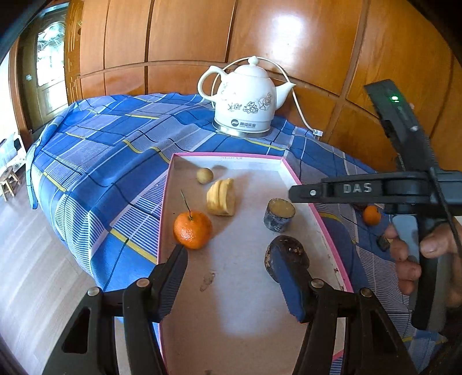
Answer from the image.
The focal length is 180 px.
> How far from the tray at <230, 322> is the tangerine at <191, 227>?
9.9 centimetres
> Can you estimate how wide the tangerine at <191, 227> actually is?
3.9 centimetres
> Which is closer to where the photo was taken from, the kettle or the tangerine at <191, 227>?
the tangerine
